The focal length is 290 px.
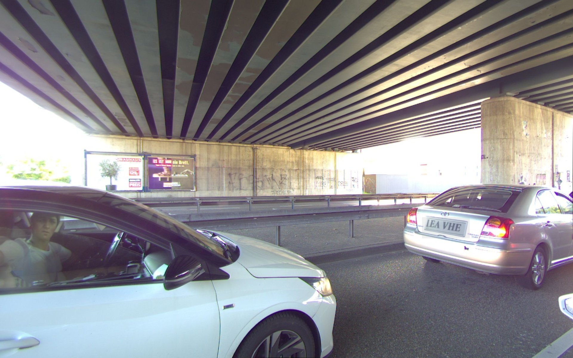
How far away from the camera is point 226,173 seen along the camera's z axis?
86.3 feet

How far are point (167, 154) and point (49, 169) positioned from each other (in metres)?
32.7

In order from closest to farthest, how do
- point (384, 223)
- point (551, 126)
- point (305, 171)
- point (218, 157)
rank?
point (384, 223)
point (551, 126)
point (218, 157)
point (305, 171)

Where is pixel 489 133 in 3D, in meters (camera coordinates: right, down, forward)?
(8.42, -1.92, 12.31)

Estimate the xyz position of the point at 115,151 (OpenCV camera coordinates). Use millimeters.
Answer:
(-12840, -2138, 21815)

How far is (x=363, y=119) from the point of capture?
21.7 meters

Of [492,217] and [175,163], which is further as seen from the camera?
[175,163]

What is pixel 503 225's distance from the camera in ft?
12.8

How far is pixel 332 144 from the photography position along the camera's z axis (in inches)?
1307

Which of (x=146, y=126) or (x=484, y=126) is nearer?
(x=484, y=126)

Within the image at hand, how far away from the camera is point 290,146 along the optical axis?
34.0 m

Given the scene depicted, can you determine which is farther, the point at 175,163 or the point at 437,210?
the point at 175,163

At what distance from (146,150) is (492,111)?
22365mm

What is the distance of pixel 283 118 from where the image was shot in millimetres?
17915

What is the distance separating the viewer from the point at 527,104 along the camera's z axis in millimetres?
12953

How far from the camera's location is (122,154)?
22.1m

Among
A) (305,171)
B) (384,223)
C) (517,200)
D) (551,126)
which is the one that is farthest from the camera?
(305,171)

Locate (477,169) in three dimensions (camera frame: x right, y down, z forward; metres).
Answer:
(8.31, -0.50, 12.90)

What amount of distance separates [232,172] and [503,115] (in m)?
20.2

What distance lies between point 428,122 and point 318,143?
1386 cm

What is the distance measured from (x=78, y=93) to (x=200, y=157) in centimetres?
1242

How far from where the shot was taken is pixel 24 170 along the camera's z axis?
41623 mm

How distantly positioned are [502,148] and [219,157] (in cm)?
2034
